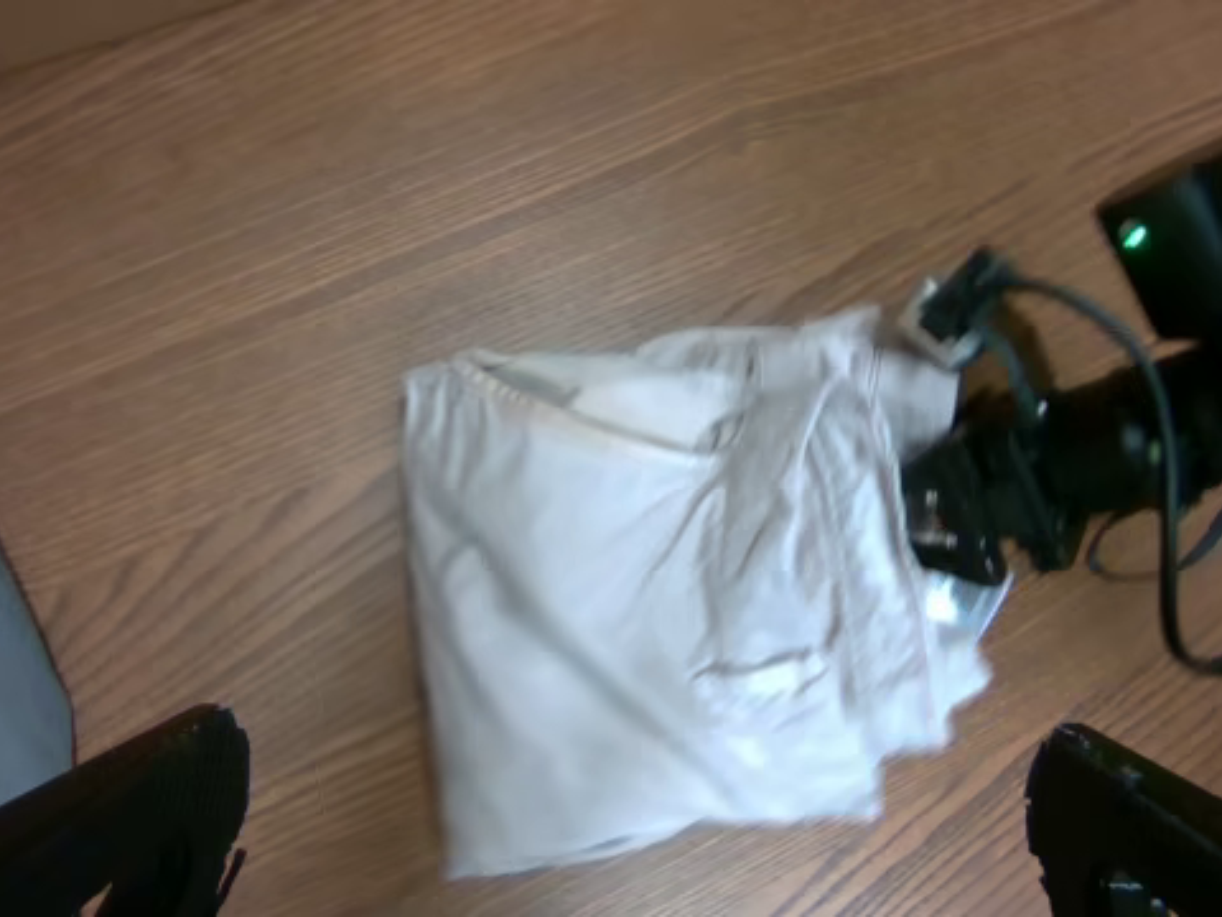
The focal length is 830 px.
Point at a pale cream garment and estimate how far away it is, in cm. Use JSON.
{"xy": [688, 658], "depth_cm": 35.3}
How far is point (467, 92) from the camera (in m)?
0.453
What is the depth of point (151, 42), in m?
0.429
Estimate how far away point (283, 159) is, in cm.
43.2
